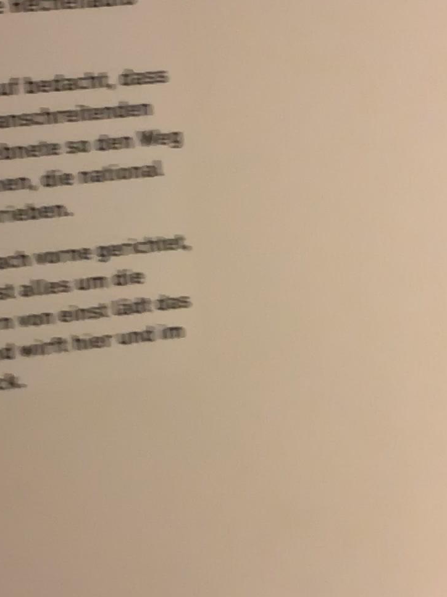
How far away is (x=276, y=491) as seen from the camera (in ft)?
3.75

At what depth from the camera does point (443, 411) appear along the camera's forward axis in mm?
1180

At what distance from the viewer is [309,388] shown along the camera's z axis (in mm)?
1133

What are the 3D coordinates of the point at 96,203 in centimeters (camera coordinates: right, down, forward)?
(-13, -10, 104)

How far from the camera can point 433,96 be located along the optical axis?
3.68 ft

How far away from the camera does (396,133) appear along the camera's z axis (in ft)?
3.66

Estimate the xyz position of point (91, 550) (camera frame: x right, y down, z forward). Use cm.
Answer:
(-15, 28, 110)

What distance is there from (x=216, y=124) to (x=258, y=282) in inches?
7.0

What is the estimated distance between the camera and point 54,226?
3.39ft

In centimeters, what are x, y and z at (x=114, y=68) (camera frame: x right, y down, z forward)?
(-11, -24, 103)

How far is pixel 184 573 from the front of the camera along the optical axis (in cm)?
113

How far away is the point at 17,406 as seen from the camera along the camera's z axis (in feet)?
3.45

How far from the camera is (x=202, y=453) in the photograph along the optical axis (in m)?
1.11
